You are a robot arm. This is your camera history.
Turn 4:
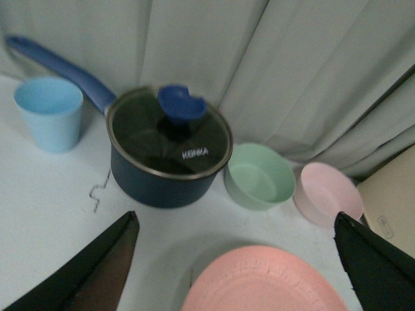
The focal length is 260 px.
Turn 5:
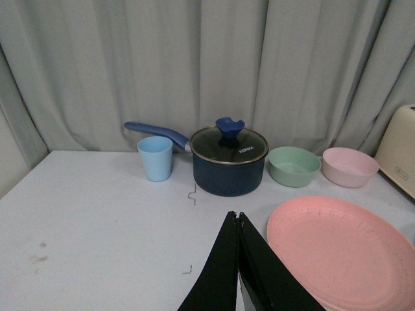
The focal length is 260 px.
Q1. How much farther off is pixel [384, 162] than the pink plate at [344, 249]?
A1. That's about 183 mm.

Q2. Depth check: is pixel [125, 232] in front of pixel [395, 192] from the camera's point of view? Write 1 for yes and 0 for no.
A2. 1

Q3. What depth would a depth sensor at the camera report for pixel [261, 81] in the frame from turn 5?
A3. It's about 551 mm away.

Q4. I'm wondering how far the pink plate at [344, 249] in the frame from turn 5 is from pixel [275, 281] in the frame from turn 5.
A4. I get 433 mm.

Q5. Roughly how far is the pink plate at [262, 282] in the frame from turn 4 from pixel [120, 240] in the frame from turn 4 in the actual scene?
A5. 301 mm or so.

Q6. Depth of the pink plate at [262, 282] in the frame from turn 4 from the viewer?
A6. Depth: 333 mm.

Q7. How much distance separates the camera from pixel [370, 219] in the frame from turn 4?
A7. That's 454 mm.

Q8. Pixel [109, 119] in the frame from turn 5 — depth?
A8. About 616 mm from the camera.

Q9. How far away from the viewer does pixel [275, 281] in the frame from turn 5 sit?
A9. About 66 mm.

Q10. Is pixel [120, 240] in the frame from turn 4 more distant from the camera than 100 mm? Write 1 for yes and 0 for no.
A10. 0

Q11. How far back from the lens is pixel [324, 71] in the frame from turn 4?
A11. Looks like 352 mm.

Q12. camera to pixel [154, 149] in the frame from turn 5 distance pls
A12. 599 mm, roughly.

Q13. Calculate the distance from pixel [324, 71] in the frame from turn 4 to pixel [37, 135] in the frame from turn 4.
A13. ~394 mm

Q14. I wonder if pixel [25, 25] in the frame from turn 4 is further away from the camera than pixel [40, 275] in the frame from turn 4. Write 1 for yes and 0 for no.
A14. 1

